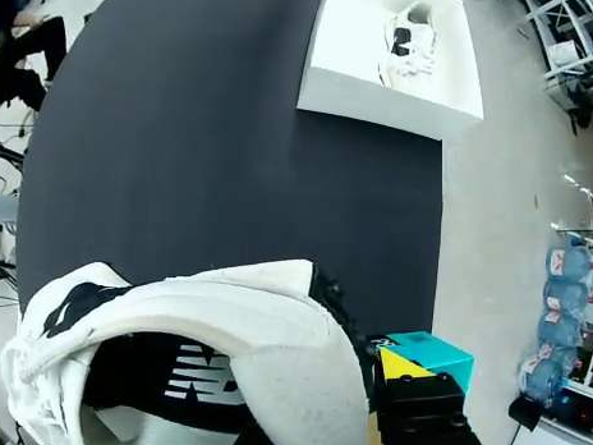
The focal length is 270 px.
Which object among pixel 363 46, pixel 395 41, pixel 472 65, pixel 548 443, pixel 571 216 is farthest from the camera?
pixel 571 216

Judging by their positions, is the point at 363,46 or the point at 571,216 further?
the point at 571,216

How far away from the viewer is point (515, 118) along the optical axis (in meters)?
1.509

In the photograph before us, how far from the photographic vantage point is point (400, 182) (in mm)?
480

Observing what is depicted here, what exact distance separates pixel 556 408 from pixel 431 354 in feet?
7.720

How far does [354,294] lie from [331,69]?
36.8cm

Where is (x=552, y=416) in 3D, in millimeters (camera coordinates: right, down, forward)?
(2245, 1784, 1087)

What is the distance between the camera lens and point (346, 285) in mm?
456

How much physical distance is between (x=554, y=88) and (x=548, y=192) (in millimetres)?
1222

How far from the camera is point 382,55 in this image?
0.491 metres

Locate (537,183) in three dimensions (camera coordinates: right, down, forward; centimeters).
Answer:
(188.3, -38.7, 150.0)

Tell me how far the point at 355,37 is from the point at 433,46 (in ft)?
0.557

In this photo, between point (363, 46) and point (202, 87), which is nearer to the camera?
point (202, 87)

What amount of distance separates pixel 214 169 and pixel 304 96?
19.0cm

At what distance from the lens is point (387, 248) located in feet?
1.542

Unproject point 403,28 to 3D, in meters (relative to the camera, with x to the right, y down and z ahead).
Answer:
(0.189, -0.416, 0.425)

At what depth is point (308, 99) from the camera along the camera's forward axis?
419 millimetres

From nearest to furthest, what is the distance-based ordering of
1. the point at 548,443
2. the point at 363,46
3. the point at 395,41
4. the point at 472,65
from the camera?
the point at 472,65 → the point at 395,41 → the point at 363,46 → the point at 548,443

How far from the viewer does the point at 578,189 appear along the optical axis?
1.627m

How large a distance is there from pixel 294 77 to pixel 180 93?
218 mm

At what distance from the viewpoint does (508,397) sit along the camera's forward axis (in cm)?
135.2

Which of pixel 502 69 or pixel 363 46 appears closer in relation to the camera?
pixel 363 46

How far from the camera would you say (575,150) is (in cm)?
166.4
